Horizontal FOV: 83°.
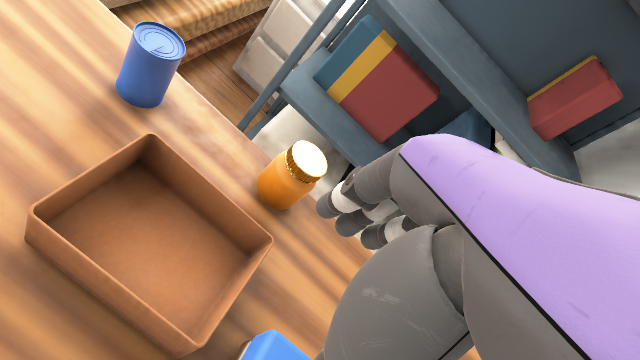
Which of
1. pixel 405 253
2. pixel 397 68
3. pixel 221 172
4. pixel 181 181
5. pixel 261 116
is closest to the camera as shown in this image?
pixel 405 253

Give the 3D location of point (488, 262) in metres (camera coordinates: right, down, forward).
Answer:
(0.030, 0.015, 0.066)

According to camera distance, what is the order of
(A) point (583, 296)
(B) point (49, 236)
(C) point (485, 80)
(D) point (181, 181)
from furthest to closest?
(C) point (485, 80) > (D) point (181, 181) > (B) point (49, 236) > (A) point (583, 296)

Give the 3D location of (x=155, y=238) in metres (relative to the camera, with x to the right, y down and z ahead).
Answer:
(-0.176, 0.063, 0.391)

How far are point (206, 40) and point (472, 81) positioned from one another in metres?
1.043

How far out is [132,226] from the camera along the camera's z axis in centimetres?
38.3

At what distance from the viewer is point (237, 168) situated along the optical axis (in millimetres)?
509

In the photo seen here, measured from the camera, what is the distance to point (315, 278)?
49.5 centimetres

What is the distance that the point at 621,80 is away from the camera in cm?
112.7

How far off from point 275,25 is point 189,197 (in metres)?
1.268

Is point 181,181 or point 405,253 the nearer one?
point 405,253

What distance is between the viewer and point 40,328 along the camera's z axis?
301mm

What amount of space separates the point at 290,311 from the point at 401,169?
0.374 m

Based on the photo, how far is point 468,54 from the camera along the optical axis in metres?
1.077

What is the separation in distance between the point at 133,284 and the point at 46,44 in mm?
306

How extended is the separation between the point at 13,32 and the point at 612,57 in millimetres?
1426

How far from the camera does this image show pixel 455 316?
0.075 metres

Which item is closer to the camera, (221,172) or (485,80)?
(221,172)

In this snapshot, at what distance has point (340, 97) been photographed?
4.131 feet

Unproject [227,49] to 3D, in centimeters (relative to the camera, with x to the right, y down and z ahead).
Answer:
(-45.2, -63.8, 178.5)

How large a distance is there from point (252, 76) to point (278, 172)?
1.334m

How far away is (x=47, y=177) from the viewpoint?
0.360m

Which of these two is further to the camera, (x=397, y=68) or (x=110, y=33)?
(x=397, y=68)
